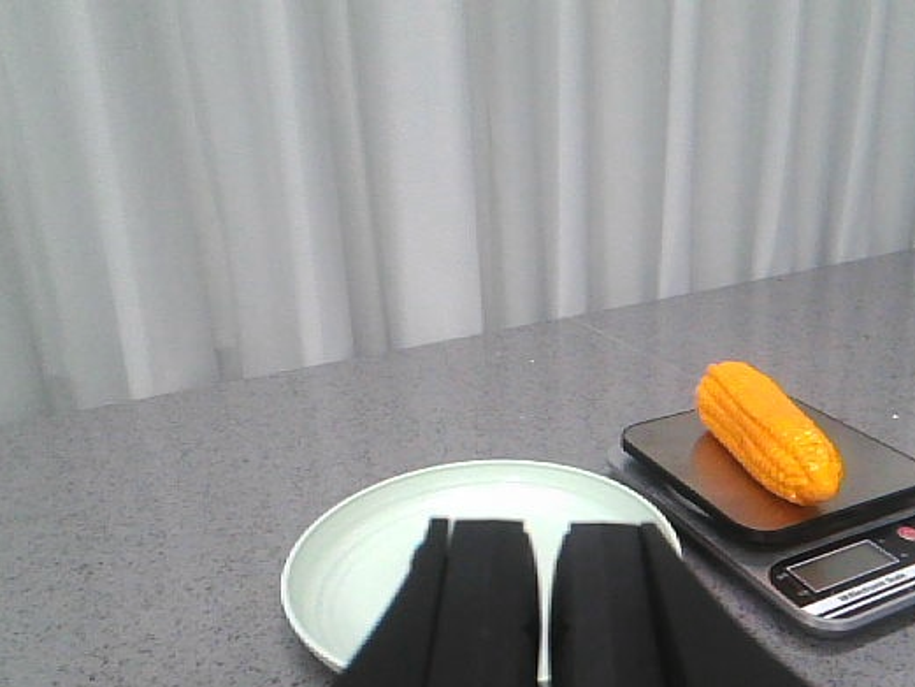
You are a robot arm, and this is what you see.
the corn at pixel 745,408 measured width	4 cm
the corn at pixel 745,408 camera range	48 cm
